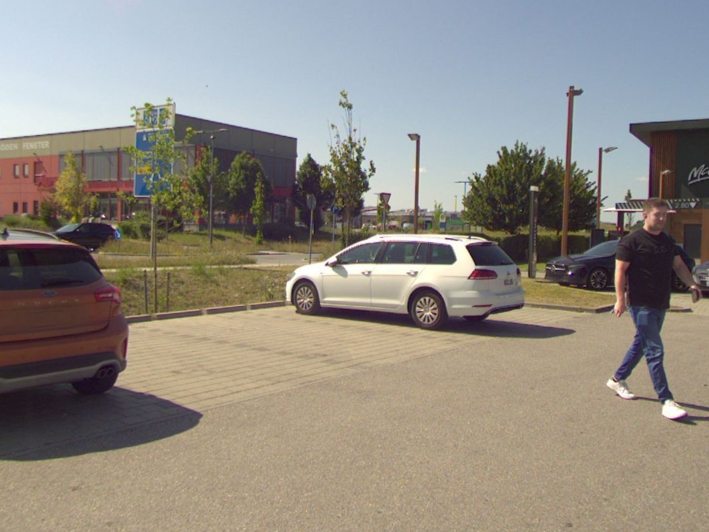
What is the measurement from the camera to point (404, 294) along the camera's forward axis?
1099 cm

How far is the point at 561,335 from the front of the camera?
9.98 metres

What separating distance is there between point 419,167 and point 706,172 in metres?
27.0

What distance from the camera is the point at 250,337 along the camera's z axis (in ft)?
30.7

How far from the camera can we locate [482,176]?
1532 inches

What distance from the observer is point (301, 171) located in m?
72.6

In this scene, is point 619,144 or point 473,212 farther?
point 473,212

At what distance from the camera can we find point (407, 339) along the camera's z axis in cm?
954

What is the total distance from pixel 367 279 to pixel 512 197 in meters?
28.1

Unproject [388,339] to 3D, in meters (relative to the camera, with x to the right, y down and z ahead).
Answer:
(0.47, 1.00, 9.55)

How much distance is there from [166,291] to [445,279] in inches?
461

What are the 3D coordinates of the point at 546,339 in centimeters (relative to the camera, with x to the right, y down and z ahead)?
(270, 100, 961)

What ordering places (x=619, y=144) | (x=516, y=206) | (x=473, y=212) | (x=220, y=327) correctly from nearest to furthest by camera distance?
(x=220, y=327) < (x=619, y=144) < (x=516, y=206) < (x=473, y=212)

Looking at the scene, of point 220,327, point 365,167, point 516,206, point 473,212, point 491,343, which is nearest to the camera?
point 491,343

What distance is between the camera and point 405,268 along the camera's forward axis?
1098 cm

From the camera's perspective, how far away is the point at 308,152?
73654 mm

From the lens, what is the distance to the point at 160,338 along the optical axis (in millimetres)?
9280

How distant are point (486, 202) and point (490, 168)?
6.87ft

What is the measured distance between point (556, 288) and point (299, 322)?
27.5ft

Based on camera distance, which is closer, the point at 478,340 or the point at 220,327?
the point at 478,340

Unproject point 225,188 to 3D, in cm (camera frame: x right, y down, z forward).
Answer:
(-1175, -678, 5916)

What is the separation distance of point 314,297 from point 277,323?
59.4 inches

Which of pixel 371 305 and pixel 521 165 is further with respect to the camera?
pixel 521 165
